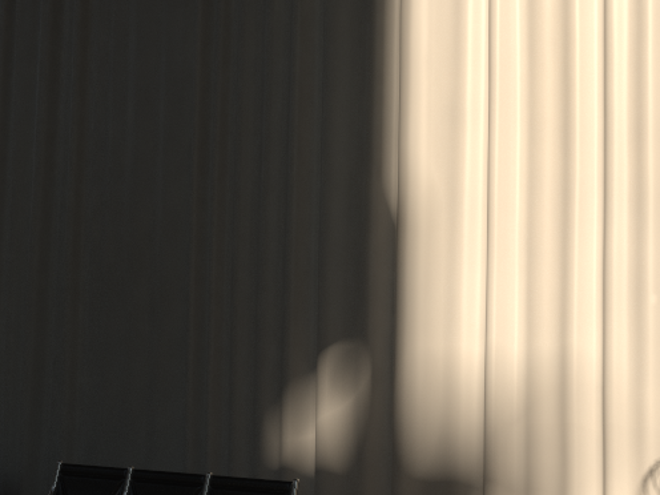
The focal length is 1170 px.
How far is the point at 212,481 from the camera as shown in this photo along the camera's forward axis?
20.8 ft

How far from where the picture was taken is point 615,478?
18.9 ft

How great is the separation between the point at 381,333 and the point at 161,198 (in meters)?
1.94

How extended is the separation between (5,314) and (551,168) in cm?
439

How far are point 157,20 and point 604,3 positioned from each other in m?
3.19

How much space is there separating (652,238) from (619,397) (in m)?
0.81

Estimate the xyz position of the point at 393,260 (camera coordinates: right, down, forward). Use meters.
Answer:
(0.37, 0.08, 6.77)

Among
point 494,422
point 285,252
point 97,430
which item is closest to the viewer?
point 494,422

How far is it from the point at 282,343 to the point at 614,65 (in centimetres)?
252

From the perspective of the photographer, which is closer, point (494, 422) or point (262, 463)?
point (494, 422)

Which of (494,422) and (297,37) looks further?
(297,37)

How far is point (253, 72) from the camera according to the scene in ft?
24.5

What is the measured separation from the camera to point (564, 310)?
6.03 metres

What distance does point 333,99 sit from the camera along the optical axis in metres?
7.01

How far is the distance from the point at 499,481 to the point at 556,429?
42 cm

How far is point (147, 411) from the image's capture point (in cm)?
772

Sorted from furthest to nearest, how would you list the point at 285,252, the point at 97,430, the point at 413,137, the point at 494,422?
1. the point at 97,430
2. the point at 285,252
3. the point at 413,137
4. the point at 494,422

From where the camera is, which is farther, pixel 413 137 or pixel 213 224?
pixel 213 224

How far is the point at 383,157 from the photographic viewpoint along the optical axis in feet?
22.4

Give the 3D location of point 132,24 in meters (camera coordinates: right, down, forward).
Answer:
(-1.34, -1.51, 8.10)

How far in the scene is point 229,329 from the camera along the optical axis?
7.38 meters

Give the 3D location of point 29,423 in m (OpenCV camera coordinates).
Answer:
(-2.13, 1.25, 8.26)

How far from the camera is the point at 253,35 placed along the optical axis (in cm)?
749
